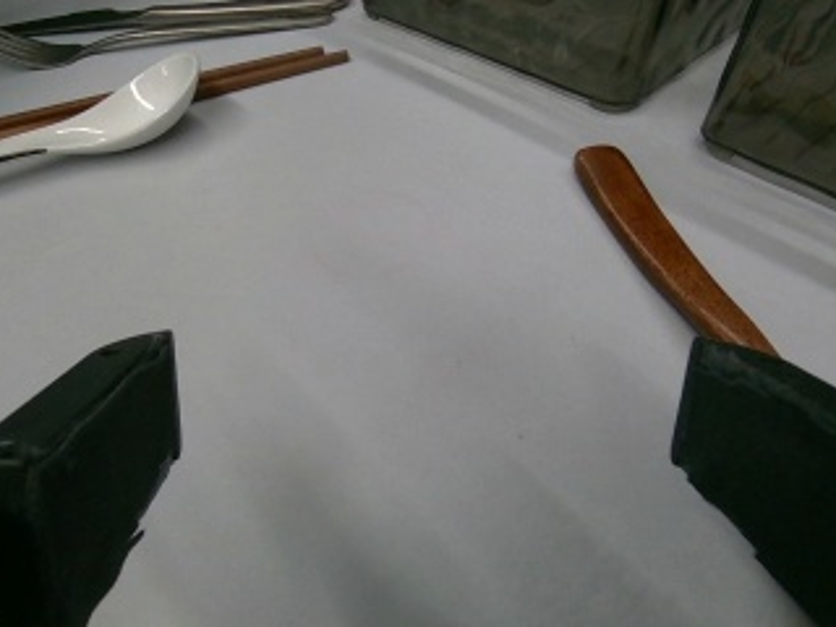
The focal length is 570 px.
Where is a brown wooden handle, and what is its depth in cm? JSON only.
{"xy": [659, 241], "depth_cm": 15.8}
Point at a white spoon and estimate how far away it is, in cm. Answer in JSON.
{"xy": [61, 131], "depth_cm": 22.4}
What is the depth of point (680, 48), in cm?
20.2
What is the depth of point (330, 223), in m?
0.188
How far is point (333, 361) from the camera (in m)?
0.153
